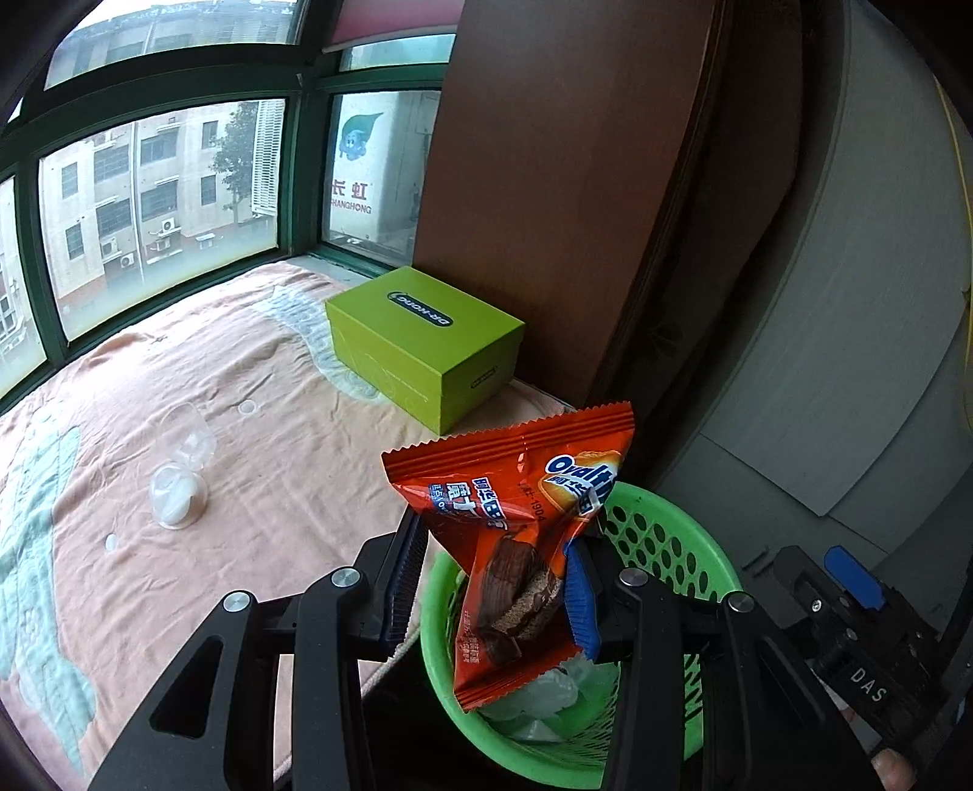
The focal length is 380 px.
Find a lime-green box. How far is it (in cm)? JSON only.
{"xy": [426, 347], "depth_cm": 36.8}
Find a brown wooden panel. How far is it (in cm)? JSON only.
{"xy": [566, 183], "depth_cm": 34.0}
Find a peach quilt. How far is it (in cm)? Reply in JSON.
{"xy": [262, 439], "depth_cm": 35.1}
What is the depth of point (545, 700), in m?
0.326
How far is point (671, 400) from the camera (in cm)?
74.4
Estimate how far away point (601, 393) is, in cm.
48.3
